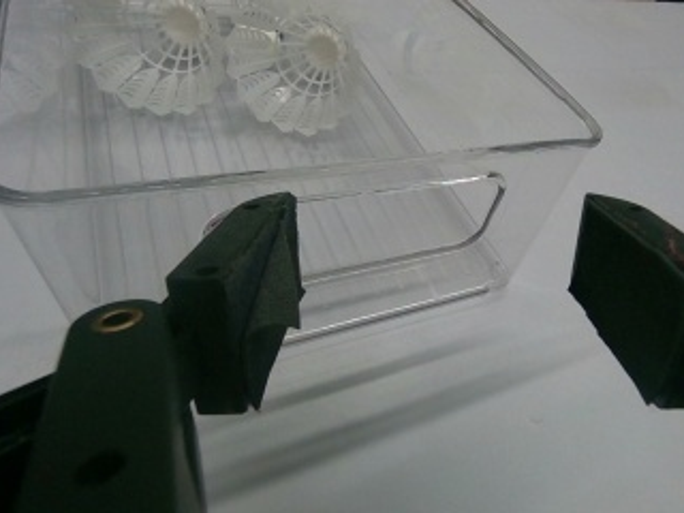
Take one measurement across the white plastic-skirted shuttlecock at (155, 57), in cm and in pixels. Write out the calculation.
Actual span ~ 7.4 cm
Edges: (78, 57), (223, 57)
Span in pixels = 223 - 78 = 145 px
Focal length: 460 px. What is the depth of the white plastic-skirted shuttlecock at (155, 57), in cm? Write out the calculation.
Distance = focal length * actual span / span in pixels = 460 * 7.4 / 145 = 23.5 cm
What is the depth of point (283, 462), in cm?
13.0
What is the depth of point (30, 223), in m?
0.088
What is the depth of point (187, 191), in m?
0.098
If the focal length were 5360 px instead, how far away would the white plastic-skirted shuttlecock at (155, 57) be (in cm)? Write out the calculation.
Distance = focal length * actual span / span in pixels = 5360 * 7.4 / 145 = 273.5 cm
